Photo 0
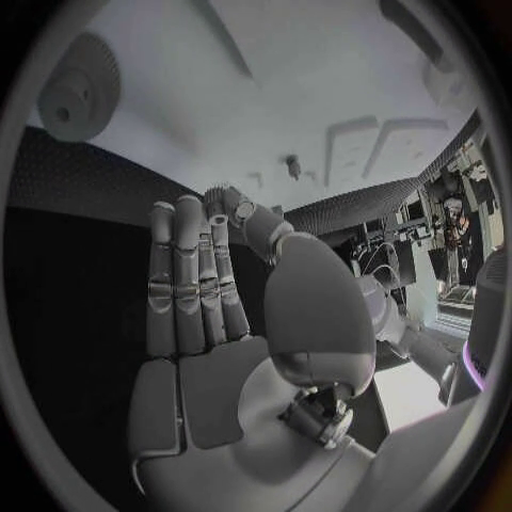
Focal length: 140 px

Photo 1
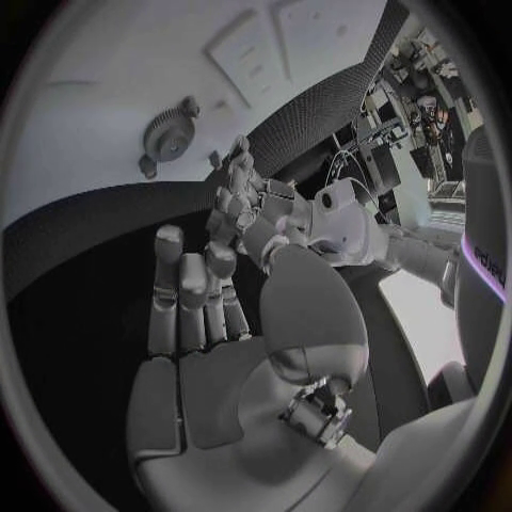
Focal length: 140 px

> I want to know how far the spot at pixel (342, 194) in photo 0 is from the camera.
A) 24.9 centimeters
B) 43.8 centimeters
A
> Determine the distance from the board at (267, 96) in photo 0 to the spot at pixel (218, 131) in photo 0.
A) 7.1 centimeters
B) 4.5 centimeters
B
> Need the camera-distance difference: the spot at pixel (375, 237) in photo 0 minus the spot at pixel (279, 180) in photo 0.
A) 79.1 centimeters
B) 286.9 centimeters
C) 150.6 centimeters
A
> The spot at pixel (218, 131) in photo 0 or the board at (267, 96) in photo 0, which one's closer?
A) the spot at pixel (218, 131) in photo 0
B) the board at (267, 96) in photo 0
B
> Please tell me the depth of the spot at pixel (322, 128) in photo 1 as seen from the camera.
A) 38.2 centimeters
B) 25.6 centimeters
A
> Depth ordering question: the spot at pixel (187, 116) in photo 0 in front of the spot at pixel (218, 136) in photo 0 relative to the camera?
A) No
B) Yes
B
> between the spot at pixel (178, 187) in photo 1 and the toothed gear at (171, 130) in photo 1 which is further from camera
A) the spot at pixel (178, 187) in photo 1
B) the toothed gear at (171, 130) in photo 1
A
